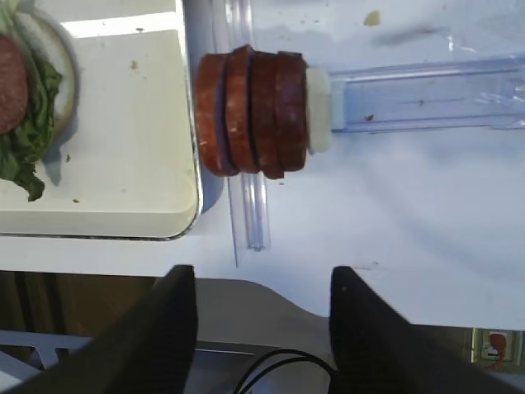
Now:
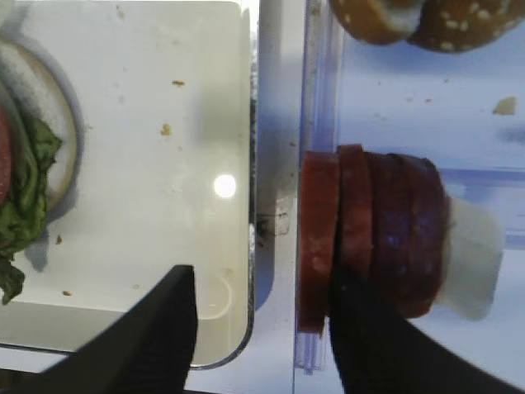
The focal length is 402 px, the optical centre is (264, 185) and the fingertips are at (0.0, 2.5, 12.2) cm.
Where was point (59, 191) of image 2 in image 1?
[63, 115]
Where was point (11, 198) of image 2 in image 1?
[29, 118]
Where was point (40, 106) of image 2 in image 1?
[46, 52]
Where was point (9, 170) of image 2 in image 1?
[26, 95]
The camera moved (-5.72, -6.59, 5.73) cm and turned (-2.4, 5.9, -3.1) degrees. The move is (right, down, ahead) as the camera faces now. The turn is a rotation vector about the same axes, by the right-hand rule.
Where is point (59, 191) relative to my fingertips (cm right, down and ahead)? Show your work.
In image 1: (63, 115)
Lens distortion: small
Corrected for the turn = (63, 115) rotated by (2.4, -5.9, 3.1) degrees = (11, 80)
Parallax in y = 80 - 191 = -111 px
Pixels from centre = 80 - 185 = -105 px
Depth = (focal length · move down - pixels from centre · move ahead) / parallax = (402 · (-6.59) - (-105) · 5.73) / (-111) = (-2649.18 - (-601.65)) / (-111) = -2047.53 / (-111) = 18.4 cm
Right of the camera ≈ -9.2 cm
Down from the camera ≈ 0.2 cm
Offset = (right, down, depth) - fingertips = (-9.2, 0.2, 18.4) - (0.0, 2.5, 12.2) = (-9.2, -2.3, 6.2) cm
Would closing now pinch that exact spot? no
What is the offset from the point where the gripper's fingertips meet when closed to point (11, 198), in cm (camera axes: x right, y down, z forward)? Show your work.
In image 1: (29, 118)
Lens distortion: small
Corrected for the turn = (29, 118) rotated by (2.4, -5.9, 3.1) degrees = (-28, 80)
Parallax in y = 80 - 198 = -118 px
Pixels from centre = 80 - 185 = -105 px
Depth = (focal length · move down - pixels from centre · move ahead) / parallax = (402 · (-6.59) - (-105) · 5.73) / (-118) = (-2649.18 - (-601.65)) / (-118) = -2047.53 / (-118) = 17.4 cm
Right of the camera ≈ -10.8 cm
Down from the camera ≈ 0.5 cm
Offset = (right, down, depth) - fingertips = (-10.8, 0.5, 17.4) - (0.0, 2.5, 12.2) = (-10.8, -2.0, 5.2) cm
Would closing now pinch that exact spot? no
